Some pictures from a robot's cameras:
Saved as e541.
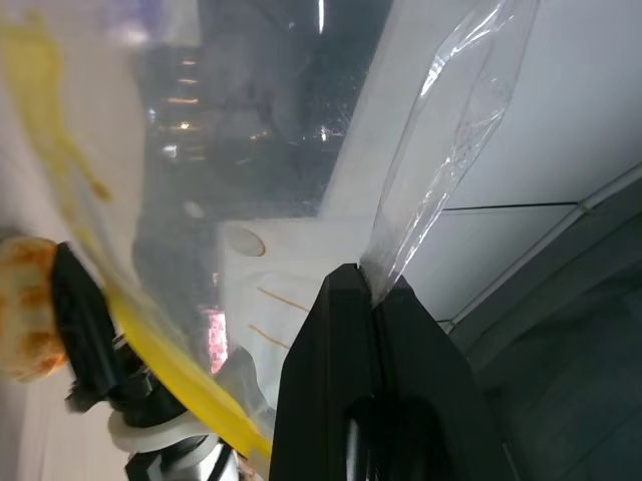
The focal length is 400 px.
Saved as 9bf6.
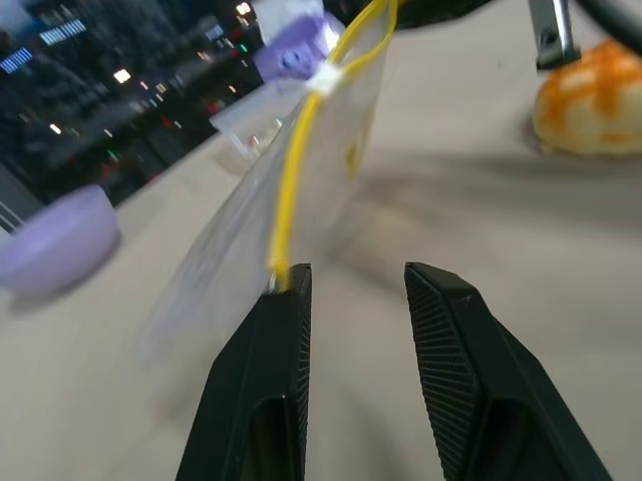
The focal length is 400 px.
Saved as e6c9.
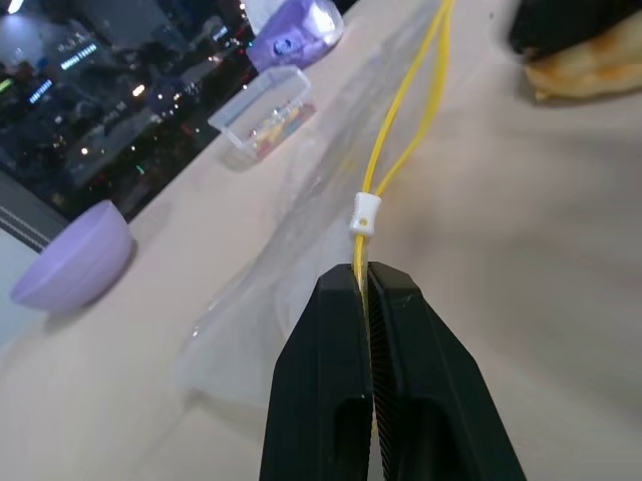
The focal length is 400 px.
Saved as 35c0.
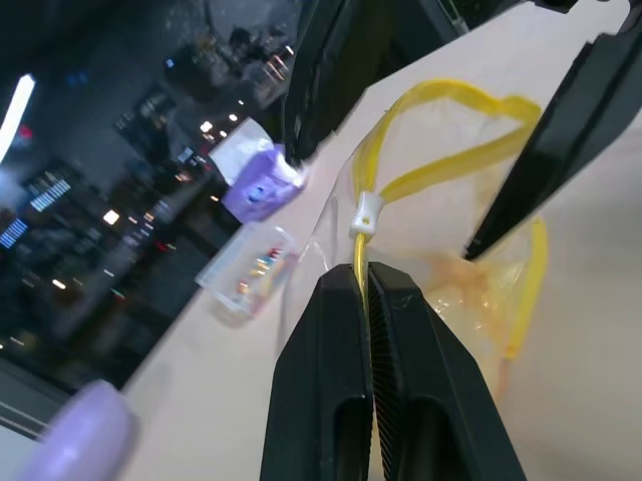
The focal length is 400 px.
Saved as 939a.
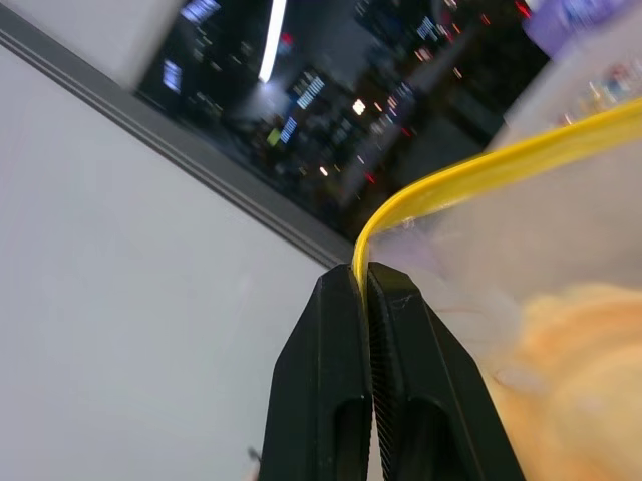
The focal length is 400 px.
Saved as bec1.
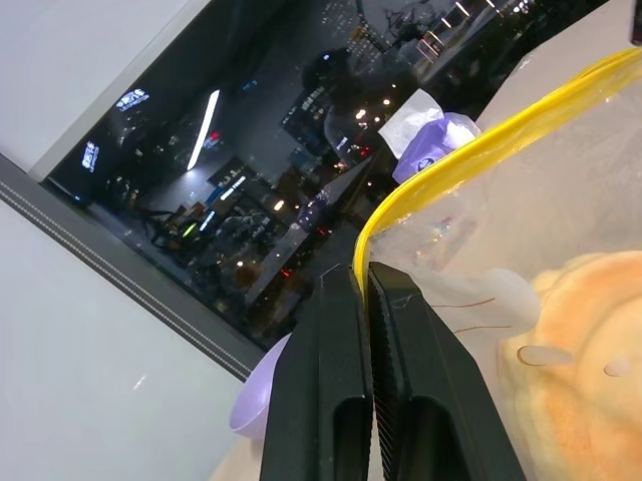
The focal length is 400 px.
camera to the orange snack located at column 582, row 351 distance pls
5.9 inches
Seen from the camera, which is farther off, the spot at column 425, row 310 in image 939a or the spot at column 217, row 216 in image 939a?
the spot at column 217, row 216 in image 939a
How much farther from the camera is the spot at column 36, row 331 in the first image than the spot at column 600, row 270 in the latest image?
2.4 inches
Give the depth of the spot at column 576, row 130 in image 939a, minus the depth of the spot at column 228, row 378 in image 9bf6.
1.4 inches
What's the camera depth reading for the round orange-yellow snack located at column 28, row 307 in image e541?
9.0 inches
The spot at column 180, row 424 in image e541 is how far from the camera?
7.8 inches
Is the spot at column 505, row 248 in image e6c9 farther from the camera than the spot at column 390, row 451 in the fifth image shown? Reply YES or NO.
YES
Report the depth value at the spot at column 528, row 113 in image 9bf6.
10.5 inches
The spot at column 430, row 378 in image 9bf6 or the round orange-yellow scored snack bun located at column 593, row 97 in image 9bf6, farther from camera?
the round orange-yellow scored snack bun located at column 593, row 97 in image 9bf6
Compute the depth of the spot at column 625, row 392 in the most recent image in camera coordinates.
5.5 inches
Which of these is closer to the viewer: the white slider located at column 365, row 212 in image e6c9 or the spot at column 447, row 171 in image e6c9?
the white slider located at column 365, row 212 in image e6c9
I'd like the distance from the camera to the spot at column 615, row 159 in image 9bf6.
8.0 inches
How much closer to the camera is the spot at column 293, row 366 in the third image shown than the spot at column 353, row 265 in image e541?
0.9 inches
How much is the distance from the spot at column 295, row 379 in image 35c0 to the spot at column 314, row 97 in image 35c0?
2.9 inches
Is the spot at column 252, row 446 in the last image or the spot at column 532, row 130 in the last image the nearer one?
the spot at column 532, row 130 in the last image
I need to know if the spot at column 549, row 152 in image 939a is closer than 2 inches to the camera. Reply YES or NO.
NO
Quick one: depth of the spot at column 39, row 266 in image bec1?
26.8 inches
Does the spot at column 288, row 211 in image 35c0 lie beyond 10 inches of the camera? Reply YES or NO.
YES
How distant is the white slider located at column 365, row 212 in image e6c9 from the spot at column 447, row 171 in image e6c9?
5.3 inches
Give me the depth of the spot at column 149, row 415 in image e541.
8.1 inches
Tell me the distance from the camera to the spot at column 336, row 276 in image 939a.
3.3 inches
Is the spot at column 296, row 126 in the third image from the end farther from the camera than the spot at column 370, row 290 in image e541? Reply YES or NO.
YES
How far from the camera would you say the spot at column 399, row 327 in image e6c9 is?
2.7 inches
